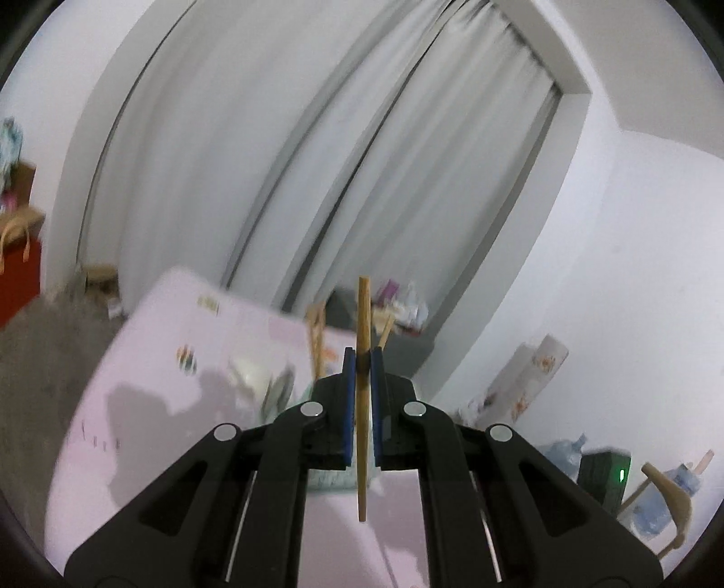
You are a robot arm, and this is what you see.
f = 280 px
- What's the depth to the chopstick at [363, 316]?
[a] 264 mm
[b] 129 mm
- [b]
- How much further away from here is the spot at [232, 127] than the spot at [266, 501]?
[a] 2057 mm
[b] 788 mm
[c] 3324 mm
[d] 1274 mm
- [b]
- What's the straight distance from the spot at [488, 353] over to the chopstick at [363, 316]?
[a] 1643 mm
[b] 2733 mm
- [a]
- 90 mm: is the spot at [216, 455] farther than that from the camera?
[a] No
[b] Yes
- [a]
